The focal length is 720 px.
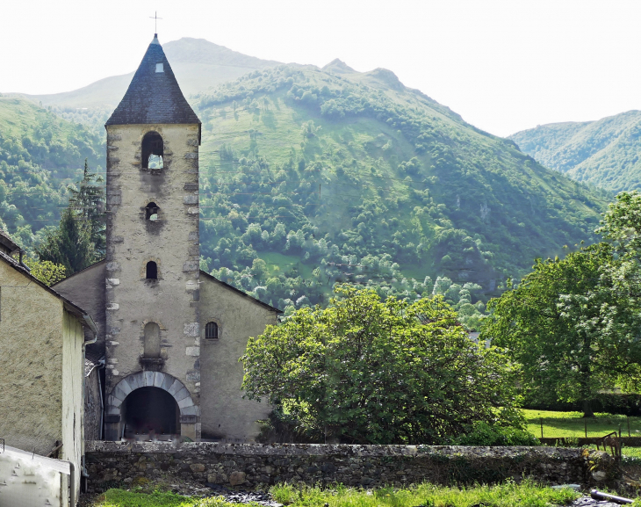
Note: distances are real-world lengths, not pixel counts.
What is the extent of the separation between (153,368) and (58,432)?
1088 cm

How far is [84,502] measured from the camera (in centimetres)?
1367

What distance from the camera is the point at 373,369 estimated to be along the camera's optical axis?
68.5 feet

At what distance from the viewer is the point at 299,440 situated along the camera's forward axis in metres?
22.9

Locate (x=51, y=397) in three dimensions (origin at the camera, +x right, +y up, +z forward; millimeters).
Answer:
(-5381, -2879, 14422)

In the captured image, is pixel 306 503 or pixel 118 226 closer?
pixel 306 503

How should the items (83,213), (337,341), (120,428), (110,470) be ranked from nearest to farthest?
(110,470)
(337,341)
(120,428)
(83,213)

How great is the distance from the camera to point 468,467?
14.7 metres

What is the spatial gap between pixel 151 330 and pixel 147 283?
5.52 ft

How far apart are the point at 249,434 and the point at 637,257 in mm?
17299

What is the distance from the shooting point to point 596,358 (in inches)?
1326

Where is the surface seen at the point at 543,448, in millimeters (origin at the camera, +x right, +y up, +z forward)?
(4627, -4052, 14992)

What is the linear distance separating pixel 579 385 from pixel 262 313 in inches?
641

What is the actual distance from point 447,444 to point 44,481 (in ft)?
33.5

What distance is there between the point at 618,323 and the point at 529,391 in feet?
25.5

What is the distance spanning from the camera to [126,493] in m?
13.8

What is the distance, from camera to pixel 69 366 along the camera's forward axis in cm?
1569

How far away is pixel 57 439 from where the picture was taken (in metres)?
14.3

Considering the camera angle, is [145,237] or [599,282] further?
[599,282]

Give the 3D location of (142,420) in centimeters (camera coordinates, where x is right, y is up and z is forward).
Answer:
(-659, -619, 2675)

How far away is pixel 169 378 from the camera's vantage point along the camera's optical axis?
25.2 meters

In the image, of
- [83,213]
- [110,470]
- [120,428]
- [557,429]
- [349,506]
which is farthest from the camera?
[83,213]
